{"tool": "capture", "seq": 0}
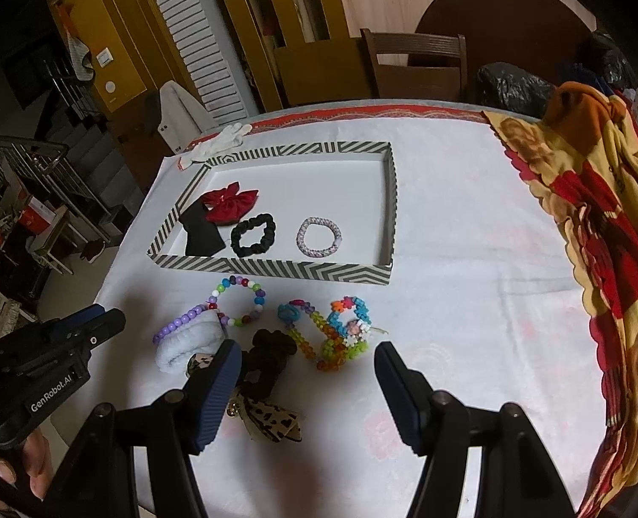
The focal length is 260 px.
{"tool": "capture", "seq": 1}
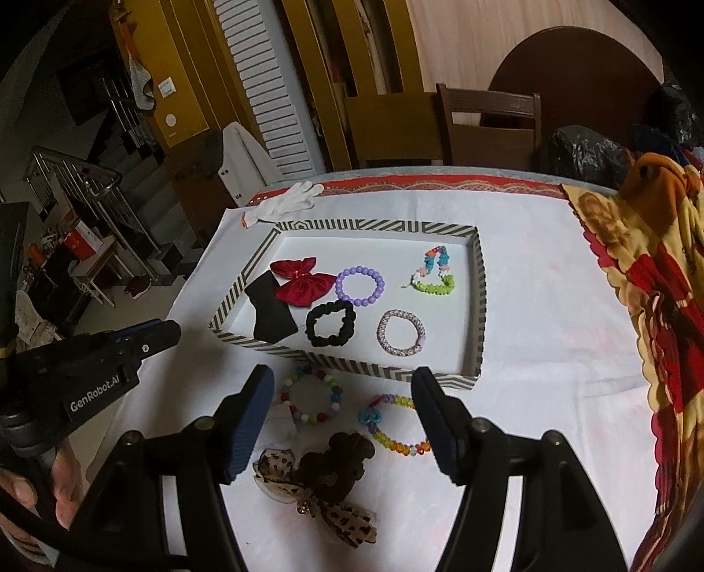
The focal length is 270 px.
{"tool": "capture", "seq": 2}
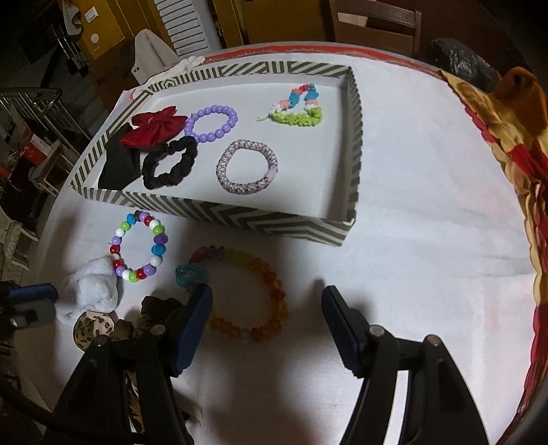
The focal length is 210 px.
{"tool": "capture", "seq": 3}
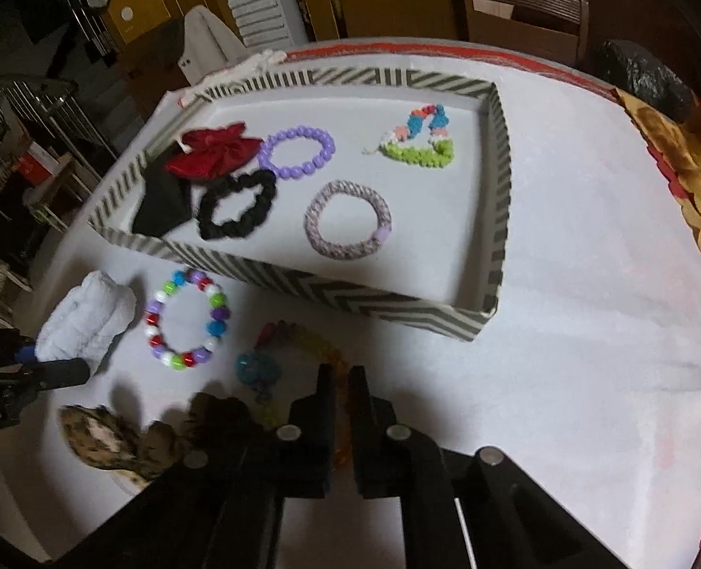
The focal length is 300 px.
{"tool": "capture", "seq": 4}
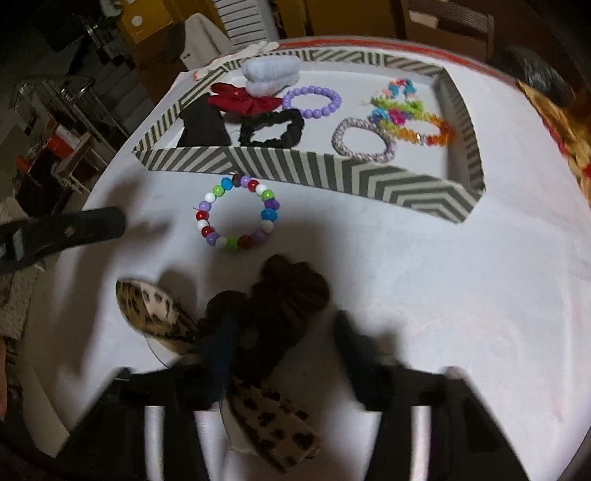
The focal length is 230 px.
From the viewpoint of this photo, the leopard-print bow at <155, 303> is 108 mm away.
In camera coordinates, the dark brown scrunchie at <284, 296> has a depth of 118 mm.
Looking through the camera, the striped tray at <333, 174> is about 147 mm away.
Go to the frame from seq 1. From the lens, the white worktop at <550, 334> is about 248 mm away.
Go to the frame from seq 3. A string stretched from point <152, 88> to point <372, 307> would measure 1178 mm.
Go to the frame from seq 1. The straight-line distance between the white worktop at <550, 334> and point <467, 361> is 119 mm.
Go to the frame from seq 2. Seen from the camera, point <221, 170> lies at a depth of 175 mm.
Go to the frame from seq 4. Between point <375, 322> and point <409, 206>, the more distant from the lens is point <409, 206>.
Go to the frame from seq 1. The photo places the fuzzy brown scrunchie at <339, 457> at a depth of 213 mm.
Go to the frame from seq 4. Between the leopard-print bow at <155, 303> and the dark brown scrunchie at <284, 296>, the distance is 72 mm.
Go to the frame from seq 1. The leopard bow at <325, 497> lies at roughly 189 mm from the camera.
